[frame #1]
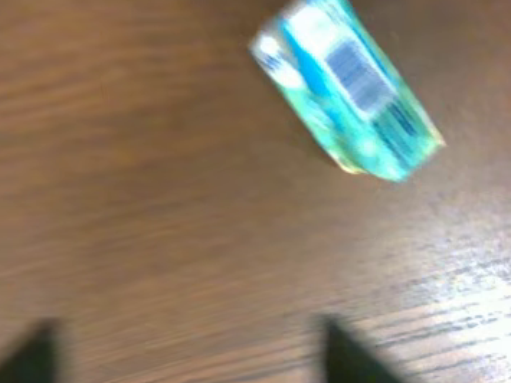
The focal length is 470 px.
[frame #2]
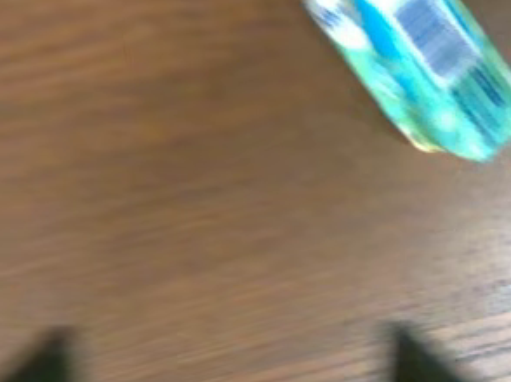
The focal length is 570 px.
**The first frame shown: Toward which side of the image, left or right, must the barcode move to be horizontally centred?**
left

